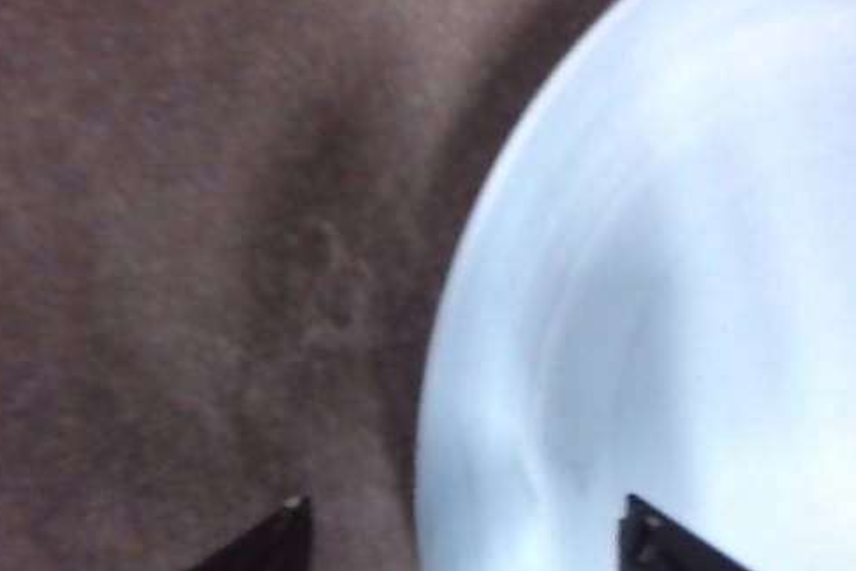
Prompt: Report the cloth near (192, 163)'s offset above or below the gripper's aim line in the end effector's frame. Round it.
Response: up 6 centimeters

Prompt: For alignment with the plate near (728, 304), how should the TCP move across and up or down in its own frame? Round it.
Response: right 5 centimeters, up 3 centimeters

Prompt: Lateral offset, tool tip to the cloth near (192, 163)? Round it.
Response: left 5 centimeters

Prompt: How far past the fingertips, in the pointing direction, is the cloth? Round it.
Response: 2 centimeters

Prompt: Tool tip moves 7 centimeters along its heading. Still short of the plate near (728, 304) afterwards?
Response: no

